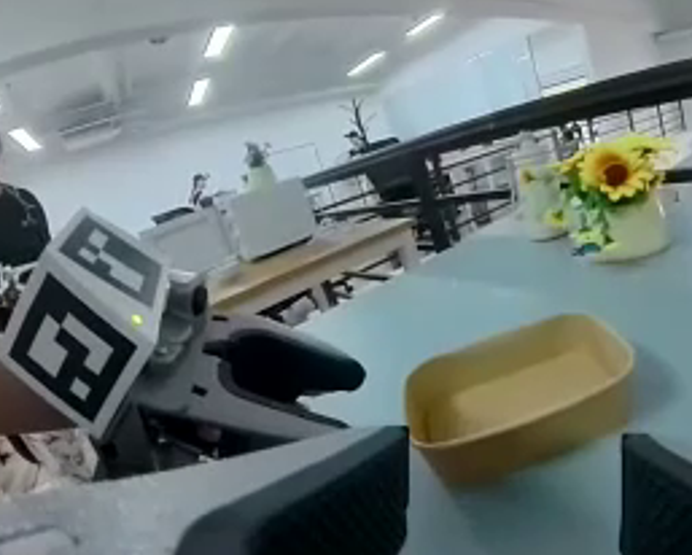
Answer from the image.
- point (x=329, y=365)-point (x=459, y=28) closer to camera: Point (x=329, y=365)
- point (x=469, y=265) depth (from camera): 68.2 cm
- point (x=348, y=540) vs point (x=160, y=289) farther: Point (x=160, y=289)
- camera range to point (x=615, y=464): 20.4 cm
- line length point (x=459, y=28) to point (x=615, y=106): 559.7 cm
- point (x=615, y=106) depth from viewpoint: 67.1 cm
- point (x=348, y=540) to point (x=615, y=464) dist: 21.4 cm
